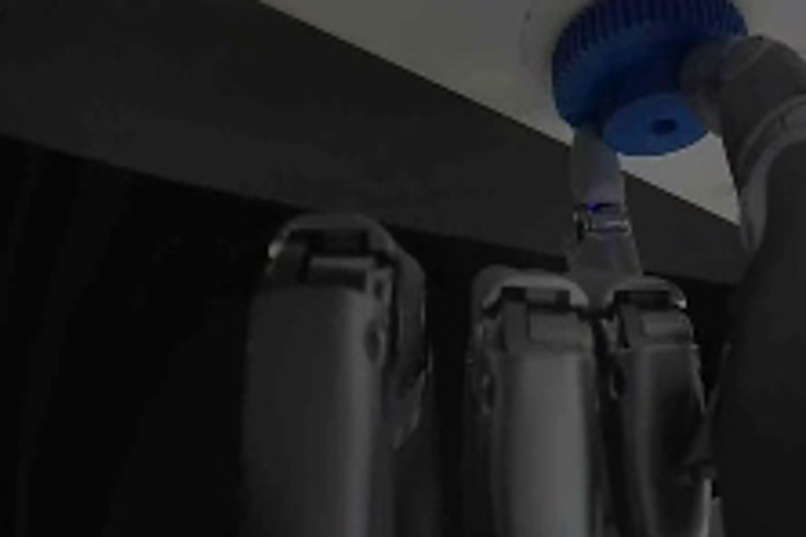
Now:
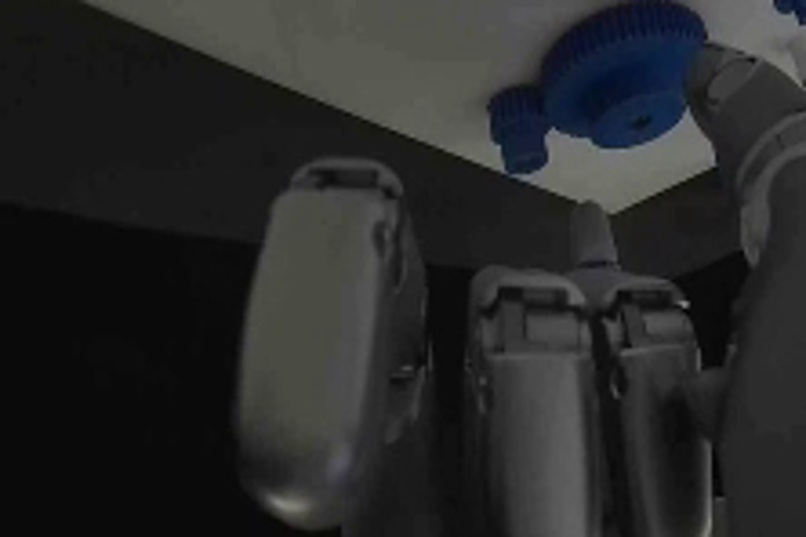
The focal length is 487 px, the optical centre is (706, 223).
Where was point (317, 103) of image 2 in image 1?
[637, 181]
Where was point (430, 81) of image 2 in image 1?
[711, 173]
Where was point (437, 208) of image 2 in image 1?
[666, 236]
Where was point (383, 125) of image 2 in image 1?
[668, 192]
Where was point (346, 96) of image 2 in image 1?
[657, 178]
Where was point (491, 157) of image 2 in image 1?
[722, 209]
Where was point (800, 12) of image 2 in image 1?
out of view
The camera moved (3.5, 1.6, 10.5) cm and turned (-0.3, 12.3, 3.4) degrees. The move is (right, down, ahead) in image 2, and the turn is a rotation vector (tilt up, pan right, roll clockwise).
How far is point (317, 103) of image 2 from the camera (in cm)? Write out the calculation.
Match in image 1: (637, 181)
Lens distortion: too large to triangulate
Depth ≈ 12.0 cm
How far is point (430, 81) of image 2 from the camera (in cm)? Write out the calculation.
Match in image 1: (711, 173)
Lens distortion: too large to triangulate
Depth ≈ 13.6 cm
